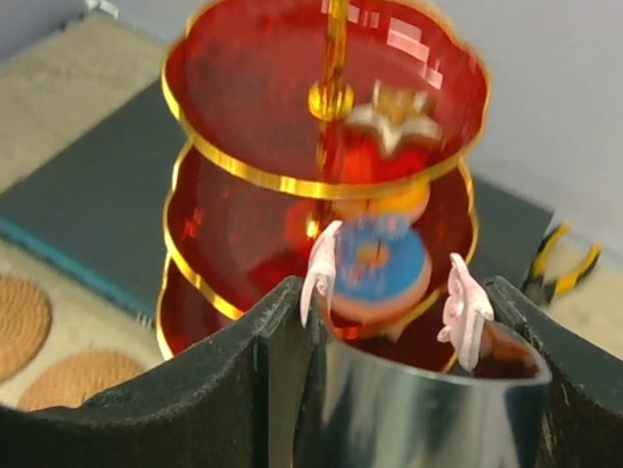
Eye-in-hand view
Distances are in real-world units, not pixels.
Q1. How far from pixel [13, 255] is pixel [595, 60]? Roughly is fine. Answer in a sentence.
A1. The distance from pixel [595, 60] to pixel [13, 255] is 55 centimetres.

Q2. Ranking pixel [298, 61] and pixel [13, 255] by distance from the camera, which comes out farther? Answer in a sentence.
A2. Ranking pixel [298, 61] and pixel [13, 255] by depth, the farther comes out as pixel [13, 255].

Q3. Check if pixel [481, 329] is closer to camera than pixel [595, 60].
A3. Yes.

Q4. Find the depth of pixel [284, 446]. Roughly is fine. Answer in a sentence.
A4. Along the camera's viewing axis, pixel [284, 446] is 12 centimetres out.

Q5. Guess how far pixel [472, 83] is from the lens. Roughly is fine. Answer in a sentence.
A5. In this image, the depth of pixel [472, 83] is roughly 28 centimetres.

